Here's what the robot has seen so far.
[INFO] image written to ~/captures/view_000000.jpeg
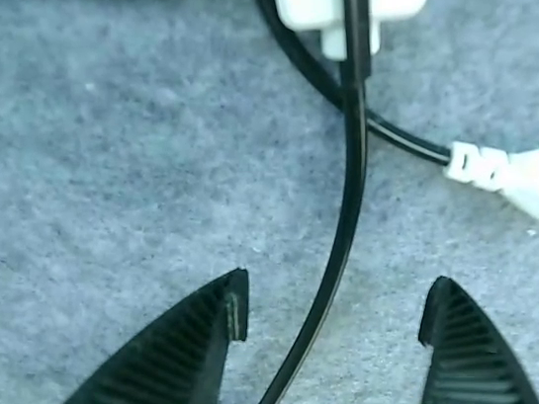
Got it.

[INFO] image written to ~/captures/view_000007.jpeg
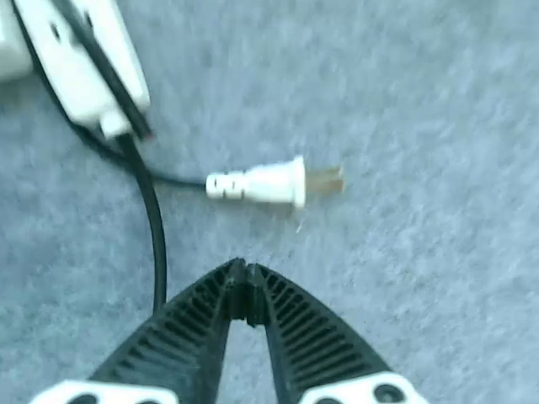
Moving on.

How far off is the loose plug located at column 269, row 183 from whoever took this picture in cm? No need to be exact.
15 cm
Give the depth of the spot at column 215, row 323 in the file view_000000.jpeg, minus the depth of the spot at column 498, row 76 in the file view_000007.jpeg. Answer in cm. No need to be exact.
-7 cm
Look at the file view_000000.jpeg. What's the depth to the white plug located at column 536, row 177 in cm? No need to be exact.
11 cm
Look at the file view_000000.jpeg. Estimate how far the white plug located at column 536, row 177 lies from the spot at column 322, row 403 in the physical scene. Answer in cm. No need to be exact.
13 cm
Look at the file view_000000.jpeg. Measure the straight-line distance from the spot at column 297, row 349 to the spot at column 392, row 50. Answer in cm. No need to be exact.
11 cm
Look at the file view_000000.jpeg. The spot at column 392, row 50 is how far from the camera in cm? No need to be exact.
11 cm
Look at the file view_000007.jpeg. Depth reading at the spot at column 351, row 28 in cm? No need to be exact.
17 cm
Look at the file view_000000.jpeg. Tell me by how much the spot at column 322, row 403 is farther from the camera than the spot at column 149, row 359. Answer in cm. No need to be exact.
9 cm
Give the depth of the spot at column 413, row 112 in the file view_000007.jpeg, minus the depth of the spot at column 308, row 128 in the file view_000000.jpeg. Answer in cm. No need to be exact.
5 cm
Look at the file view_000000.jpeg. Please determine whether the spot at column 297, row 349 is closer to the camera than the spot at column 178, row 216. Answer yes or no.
No
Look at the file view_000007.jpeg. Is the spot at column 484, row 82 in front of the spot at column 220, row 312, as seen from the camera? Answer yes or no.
No
